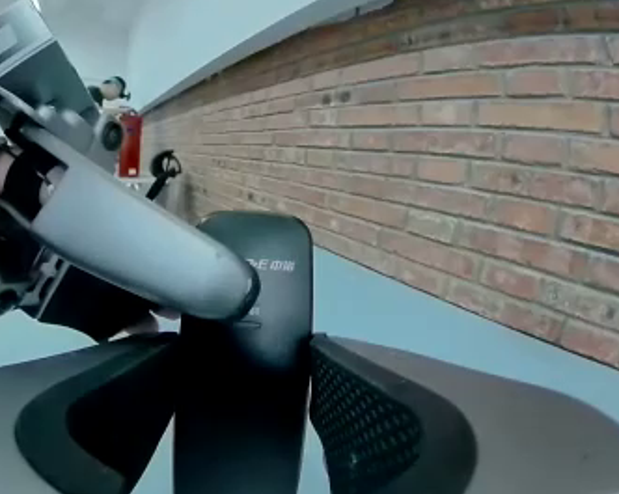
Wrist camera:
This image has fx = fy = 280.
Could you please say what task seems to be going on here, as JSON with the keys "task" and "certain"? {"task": "a gripper appears to be holding or reaching for a dark, rounded object", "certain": false}
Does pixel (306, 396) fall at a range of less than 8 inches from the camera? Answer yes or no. yes
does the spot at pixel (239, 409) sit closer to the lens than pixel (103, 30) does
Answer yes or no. yes
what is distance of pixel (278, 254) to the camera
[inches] 4.2 inches
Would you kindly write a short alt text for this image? A tilted wrist-camera view shows a dark, rounded object between two gripper fingers, with a brick wall behind.
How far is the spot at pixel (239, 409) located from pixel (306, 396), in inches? 1.0 inches
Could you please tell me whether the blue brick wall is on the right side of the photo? The brick wall there is reddish-brown, not blue.
